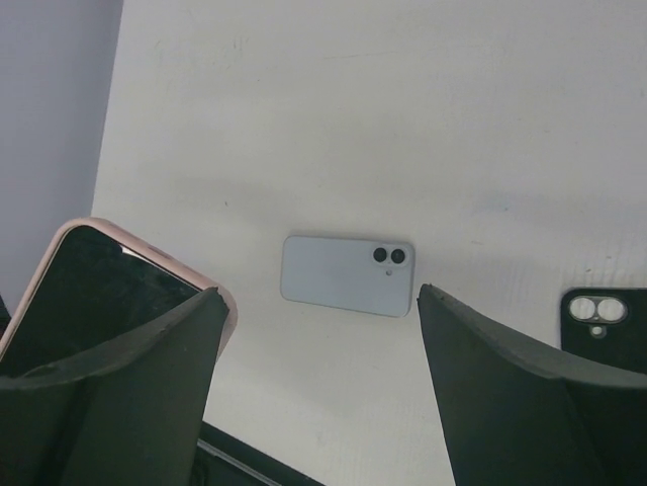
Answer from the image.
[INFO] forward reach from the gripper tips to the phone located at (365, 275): 14.3 cm
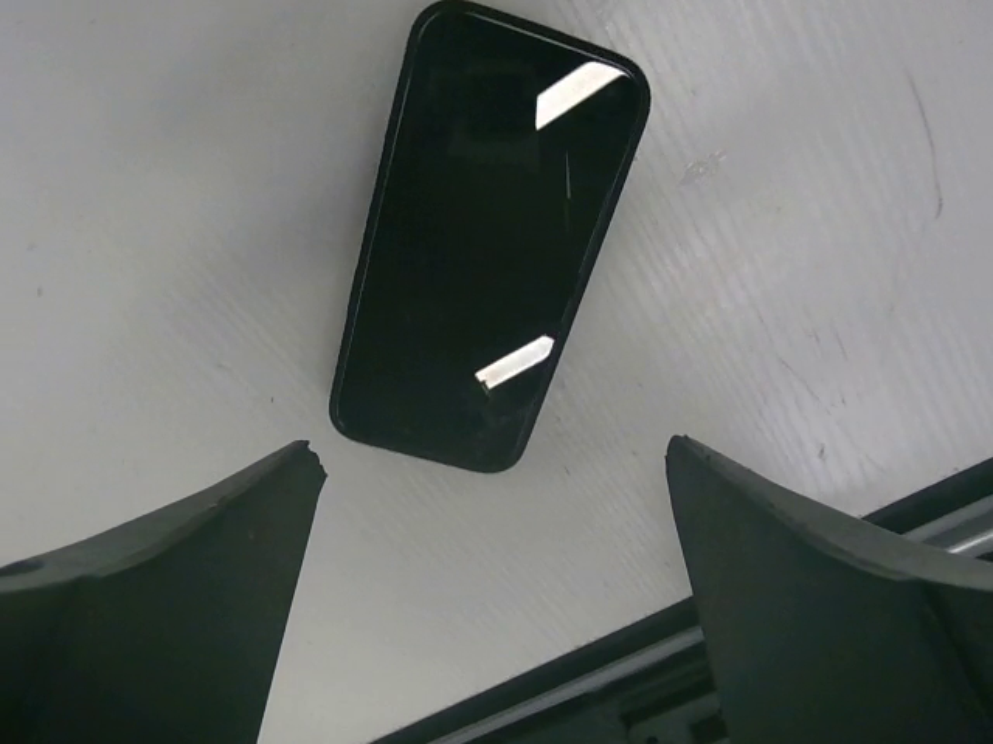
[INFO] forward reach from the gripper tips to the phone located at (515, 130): 9.4 cm
